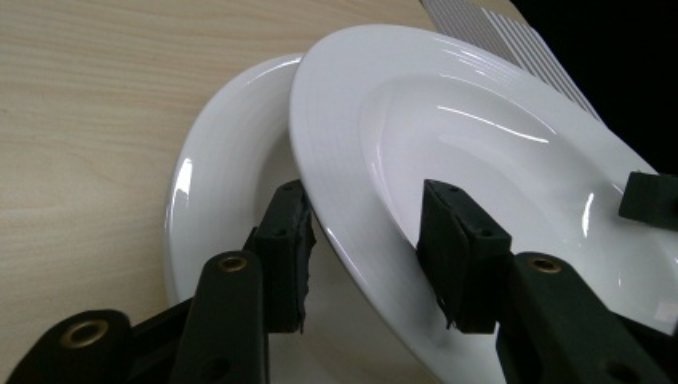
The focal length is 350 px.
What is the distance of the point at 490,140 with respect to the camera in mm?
197

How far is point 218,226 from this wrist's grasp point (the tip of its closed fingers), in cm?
5.0

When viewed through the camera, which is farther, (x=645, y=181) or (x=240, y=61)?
(x=240, y=61)

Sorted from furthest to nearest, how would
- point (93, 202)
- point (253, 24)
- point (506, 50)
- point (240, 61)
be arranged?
point (506, 50), point (253, 24), point (240, 61), point (93, 202)

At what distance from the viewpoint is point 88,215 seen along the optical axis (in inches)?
5.47

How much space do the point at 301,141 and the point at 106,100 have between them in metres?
0.125

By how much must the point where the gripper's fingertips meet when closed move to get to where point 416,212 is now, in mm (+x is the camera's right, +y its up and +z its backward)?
(27, -2, -50)

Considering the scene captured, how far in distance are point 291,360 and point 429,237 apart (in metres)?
0.070

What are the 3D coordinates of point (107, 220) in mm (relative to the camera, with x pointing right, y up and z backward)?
(-95, -11, -141)

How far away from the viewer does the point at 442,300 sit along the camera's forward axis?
85 millimetres

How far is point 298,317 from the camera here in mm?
79

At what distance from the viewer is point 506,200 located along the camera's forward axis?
184 mm

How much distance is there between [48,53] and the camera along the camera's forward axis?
0.164 meters

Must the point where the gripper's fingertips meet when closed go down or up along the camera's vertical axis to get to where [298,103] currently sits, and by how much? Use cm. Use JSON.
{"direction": "up", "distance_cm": 3.5}

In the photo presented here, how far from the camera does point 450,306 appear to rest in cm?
8.0

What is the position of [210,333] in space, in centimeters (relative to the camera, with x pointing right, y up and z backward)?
(-2.0, -2.2, -5.4)

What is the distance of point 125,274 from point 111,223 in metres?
0.023

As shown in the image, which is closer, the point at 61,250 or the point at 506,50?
the point at 61,250

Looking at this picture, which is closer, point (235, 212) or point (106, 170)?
point (235, 212)

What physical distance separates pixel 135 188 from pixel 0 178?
0.044m

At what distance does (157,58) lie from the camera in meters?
0.192

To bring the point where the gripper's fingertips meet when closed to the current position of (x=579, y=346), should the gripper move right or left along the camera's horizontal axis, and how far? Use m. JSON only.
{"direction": "right", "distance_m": 0.025}

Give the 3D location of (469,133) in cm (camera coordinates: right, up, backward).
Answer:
(7.3, 3.3, -19.5)

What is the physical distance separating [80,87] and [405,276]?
0.173 metres

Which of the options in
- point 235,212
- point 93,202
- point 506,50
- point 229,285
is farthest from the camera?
point 506,50

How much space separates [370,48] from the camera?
6.35 inches

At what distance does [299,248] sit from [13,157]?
0.136 meters
